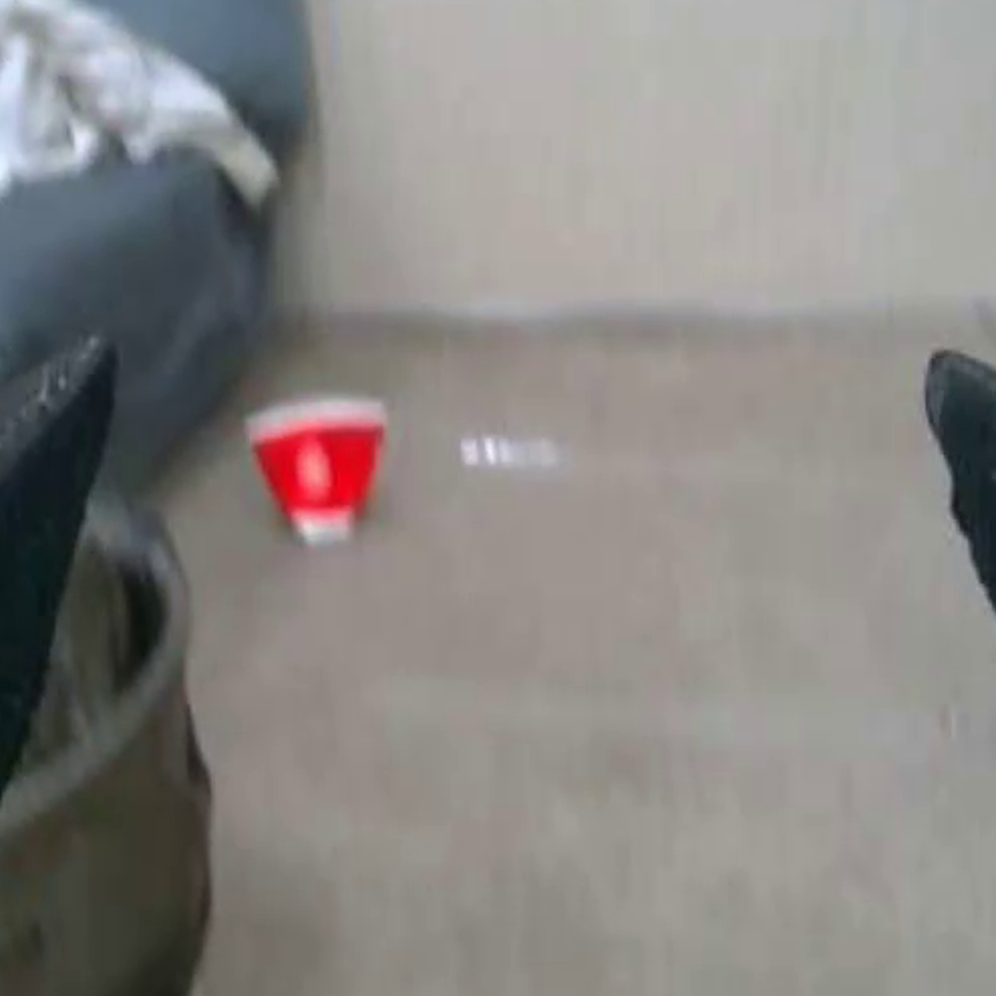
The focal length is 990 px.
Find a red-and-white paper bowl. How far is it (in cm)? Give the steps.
Location: (314, 447)
Edges: (266, 480), (377, 460)
Span in the image = √((377 − 266)² + (480 − 460)²) = 113 px
Actual span ≈ 12.3 cm
Distance = focal length × actual span / span in the image = 990 × 12.3 / 113 = 107.8 cm
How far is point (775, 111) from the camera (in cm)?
147.7
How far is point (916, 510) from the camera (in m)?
1.060
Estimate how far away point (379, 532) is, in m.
1.109
